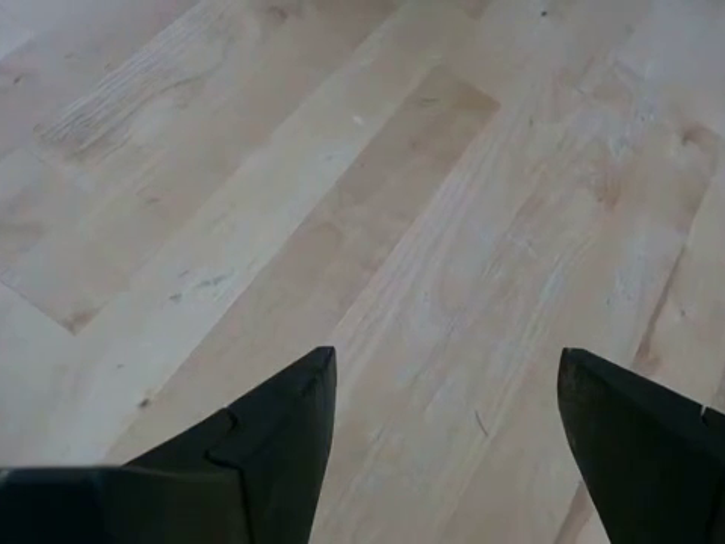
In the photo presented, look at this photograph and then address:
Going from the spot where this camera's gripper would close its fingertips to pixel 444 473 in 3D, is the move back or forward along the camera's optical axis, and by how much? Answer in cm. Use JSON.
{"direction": "forward", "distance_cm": 11.1}

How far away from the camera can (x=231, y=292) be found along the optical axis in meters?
0.243

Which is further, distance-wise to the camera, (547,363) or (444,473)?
(547,363)

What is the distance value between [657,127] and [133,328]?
33.2 cm

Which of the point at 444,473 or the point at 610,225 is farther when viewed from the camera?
the point at 610,225

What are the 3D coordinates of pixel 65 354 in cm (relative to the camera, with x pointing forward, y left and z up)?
(22.5, 13.1, -3.7)

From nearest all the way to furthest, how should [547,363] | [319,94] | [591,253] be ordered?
[547,363]
[591,253]
[319,94]

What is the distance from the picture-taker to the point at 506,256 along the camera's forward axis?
26.4cm

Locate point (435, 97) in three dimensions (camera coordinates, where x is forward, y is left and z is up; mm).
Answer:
(299, -45, 107)

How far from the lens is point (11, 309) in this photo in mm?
230

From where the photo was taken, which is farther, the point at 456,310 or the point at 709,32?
the point at 709,32

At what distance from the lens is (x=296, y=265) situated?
251 mm

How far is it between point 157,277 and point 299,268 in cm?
6.7

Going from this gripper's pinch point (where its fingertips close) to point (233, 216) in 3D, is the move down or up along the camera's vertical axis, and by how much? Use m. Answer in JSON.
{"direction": "up", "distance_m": 0.049}

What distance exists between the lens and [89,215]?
250mm

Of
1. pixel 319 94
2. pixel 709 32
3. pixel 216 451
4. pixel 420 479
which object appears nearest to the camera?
pixel 216 451

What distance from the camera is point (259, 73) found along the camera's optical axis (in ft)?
0.958

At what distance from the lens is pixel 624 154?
29.7 cm

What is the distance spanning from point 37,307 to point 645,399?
24.9cm

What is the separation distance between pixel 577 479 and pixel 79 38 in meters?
0.355

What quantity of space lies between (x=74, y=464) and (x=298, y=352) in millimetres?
101

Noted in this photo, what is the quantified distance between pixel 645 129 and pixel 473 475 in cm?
24.5

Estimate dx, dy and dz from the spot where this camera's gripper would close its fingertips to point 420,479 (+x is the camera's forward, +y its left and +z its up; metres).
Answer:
(0.110, -0.008, -0.074)

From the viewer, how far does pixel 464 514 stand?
0.702ft

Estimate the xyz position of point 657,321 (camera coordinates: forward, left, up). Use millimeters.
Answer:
(258, -163, -27)

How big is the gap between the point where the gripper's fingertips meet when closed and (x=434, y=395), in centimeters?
13.1

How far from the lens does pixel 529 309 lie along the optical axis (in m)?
0.253
